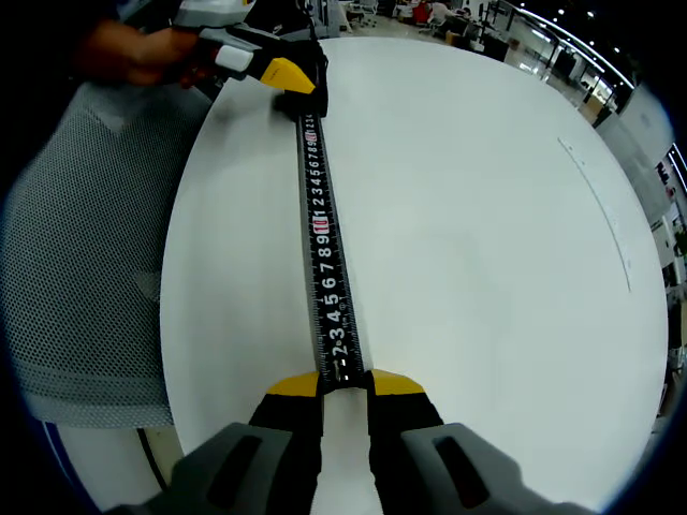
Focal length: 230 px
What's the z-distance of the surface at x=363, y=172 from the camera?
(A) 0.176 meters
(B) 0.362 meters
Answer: (A)
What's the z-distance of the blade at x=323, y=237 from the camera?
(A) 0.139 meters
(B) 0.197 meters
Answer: (A)
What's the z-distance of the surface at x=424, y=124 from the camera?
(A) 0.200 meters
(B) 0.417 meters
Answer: (A)
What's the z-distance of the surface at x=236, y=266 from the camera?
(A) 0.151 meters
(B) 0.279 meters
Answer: (A)
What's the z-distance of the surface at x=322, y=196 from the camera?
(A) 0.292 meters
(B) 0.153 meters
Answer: (B)
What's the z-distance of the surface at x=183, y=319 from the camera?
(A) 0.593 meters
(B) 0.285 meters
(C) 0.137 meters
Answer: (C)
